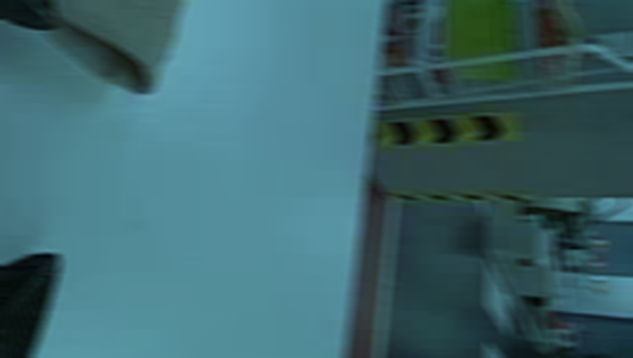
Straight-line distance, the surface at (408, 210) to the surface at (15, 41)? 12.0 ft
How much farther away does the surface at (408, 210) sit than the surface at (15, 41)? 11.6 ft
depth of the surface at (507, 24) 5.7 ft
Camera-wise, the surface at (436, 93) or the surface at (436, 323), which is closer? the surface at (436, 93)
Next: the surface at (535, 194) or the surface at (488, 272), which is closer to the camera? the surface at (535, 194)
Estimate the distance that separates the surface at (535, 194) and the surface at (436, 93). 3.0 ft
